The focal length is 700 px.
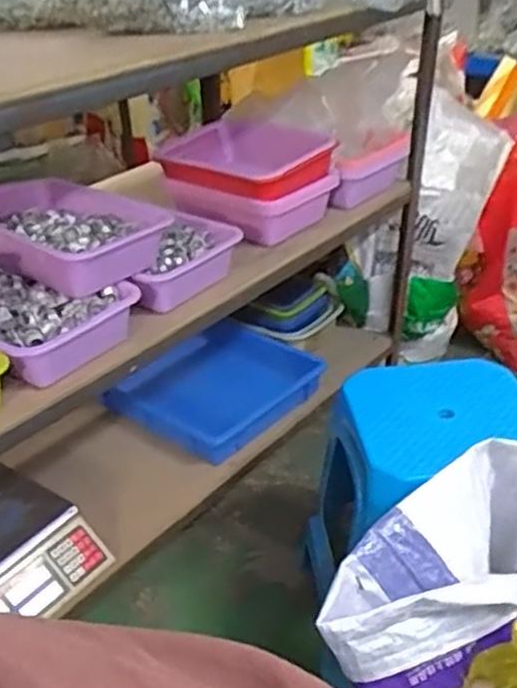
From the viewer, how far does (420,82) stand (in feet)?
5.08

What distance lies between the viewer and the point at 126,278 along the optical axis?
105.8cm

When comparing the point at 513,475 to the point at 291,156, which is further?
the point at 291,156

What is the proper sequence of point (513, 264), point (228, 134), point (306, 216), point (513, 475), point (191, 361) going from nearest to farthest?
point (513, 475) → point (306, 216) → point (228, 134) → point (191, 361) → point (513, 264)

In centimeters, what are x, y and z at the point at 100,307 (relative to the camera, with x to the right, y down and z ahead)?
(-21.8, -4.7, 99.2)

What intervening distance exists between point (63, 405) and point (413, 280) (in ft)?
3.38

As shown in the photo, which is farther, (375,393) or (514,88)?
(514,88)

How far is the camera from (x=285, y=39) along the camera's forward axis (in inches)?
44.92

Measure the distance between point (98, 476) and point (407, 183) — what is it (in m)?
0.89

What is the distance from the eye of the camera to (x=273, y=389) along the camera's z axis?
1.49 m

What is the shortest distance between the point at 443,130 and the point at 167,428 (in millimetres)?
897

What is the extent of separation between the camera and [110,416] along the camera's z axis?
1.51m

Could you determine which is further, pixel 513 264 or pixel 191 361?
pixel 513 264

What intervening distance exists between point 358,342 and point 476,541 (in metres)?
0.98

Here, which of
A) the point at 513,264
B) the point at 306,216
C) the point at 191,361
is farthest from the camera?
the point at 513,264

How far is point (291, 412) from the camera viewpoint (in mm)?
1513

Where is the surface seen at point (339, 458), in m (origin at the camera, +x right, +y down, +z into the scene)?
(0.146, 0.209, 1.246)

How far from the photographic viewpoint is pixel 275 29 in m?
1.14

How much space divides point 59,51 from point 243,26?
0.28m

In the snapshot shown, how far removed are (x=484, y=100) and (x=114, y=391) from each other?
1798mm

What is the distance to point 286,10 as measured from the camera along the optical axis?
1170 millimetres

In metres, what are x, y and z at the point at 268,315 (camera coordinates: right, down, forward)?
(0.024, -0.061, 1.695)

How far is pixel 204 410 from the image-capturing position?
1462 mm
